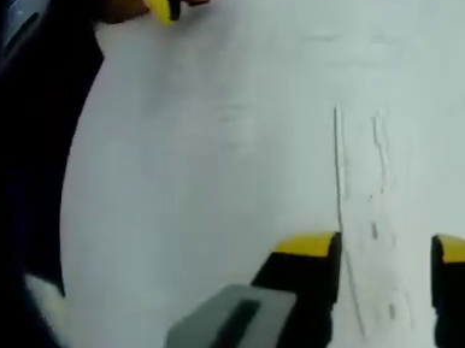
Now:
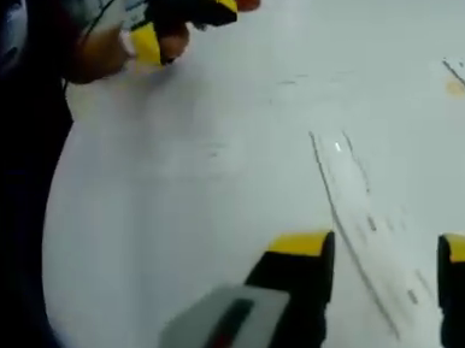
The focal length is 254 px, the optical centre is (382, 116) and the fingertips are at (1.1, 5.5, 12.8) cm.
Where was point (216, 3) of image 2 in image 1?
out of view
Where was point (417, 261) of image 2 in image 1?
[413, 268]
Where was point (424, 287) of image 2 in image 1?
[406, 299]
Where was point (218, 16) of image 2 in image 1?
out of view
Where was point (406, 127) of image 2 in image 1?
[448, 115]
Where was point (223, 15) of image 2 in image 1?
out of view
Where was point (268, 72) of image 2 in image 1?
[307, 22]
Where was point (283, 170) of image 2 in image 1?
[301, 146]
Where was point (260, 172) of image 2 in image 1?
[277, 146]
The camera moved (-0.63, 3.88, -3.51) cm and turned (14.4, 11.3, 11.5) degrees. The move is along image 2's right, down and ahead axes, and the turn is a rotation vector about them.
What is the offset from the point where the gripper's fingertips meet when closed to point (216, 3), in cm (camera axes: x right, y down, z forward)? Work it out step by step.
Match in image 1: out of view, so can't triangulate
Depth: about 18.7 cm
Right of the camera: about -15.9 cm
Down from the camera: about -10.9 cm
Offset = (right, down, depth) - fingertips = (-15.9, -10.9, 18.7) - (1.1, 5.5, 12.8) = (-17.0, -16.4, 5.9) cm
If I closed now, would that point be between the fingertips? no
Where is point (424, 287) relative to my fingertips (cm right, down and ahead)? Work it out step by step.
Match in image 1: (406, 299)
Lens distortion: too large to triangulate
Depth: about 14.8 cm
Right of the camera: about 3.0 cm
Down from the camera: about 12.1 cm
Offset = (right, down, depth) - fingertips = (3.0, 12.1, 14.8) - (1.1, 5.5, 12.8) = (1.9, 6.6, 2.0) cm
If I closed now, would that point be between the fingertips? no
